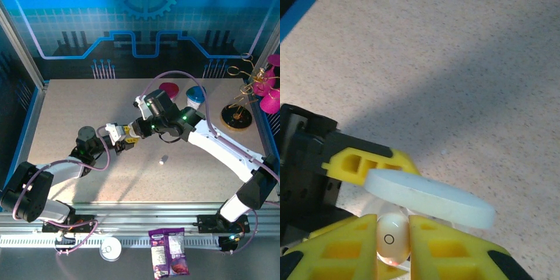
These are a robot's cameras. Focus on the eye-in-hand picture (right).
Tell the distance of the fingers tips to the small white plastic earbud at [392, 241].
approx. 0.007 m
